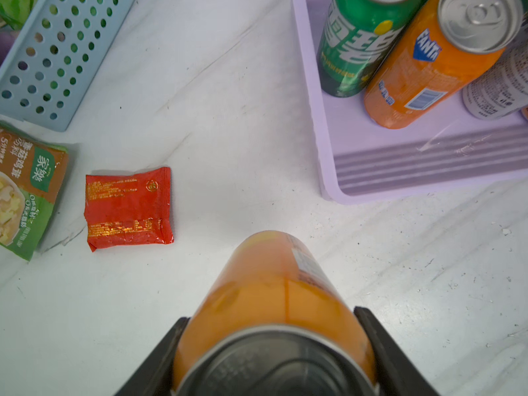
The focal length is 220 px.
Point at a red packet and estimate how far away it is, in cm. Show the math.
Pixel: (128, 209)
Opposite edges: (84, 213), (170, 205)
Size in pixels = sqrt((170 - 84)^2 + (213 - 205)^2) = 86 px
True size: about 9.6 cm
Depth = focal length * true size / size in pixels = 220 * 9.6 / 86 = 24.6 cm
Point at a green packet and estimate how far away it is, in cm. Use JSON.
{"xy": [3, 184], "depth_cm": 26.1}
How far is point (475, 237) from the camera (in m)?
0.243
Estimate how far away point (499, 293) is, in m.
0.238
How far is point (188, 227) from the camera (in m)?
0.258
